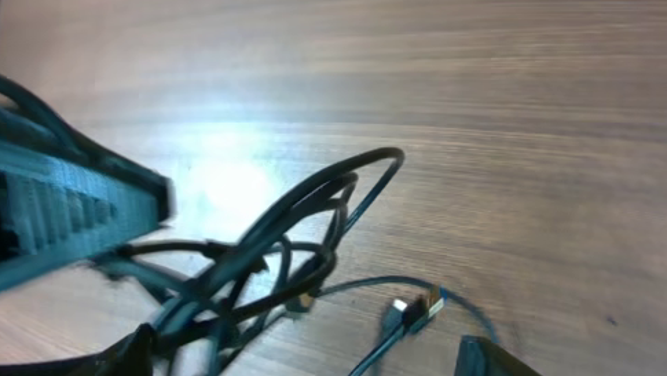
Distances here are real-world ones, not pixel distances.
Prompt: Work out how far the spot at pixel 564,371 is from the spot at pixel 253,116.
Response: About 360 millimetres, straight-line.

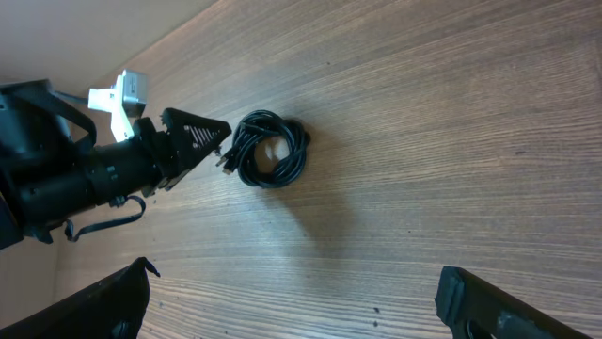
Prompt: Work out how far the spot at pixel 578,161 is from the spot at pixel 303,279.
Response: About 299 millimetres, straight-line.

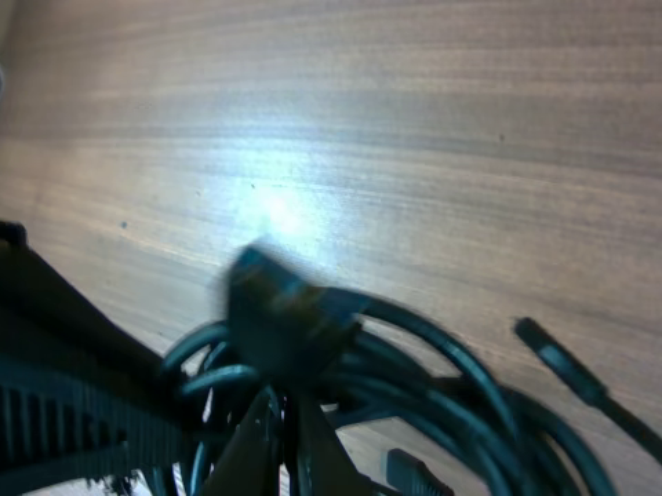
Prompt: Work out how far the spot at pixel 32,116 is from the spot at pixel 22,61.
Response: About 130 millimetres, straight-line.

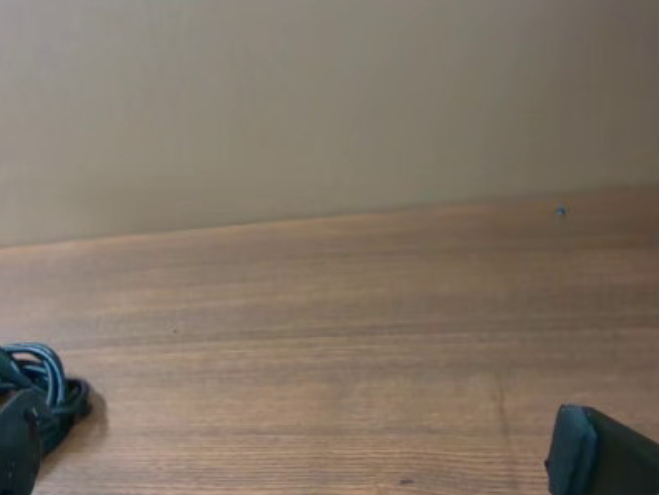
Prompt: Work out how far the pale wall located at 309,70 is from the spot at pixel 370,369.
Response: About 330 millimetres, straight-line.

